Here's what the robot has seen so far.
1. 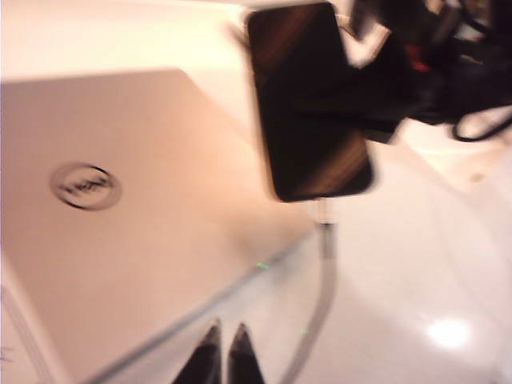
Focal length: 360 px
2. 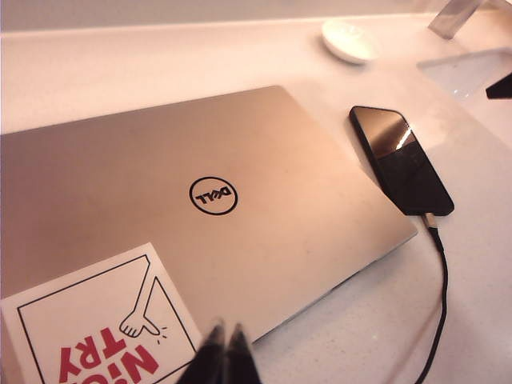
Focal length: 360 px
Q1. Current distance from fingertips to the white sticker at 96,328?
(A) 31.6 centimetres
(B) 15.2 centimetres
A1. (B) 15.2 centimetres

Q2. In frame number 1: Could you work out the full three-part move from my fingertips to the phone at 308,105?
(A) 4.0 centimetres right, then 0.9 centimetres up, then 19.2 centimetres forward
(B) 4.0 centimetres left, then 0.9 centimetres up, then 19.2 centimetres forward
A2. (A) 4.0 centimetres right, then 0.9 centimetres up, then 19.2 centimetres forward

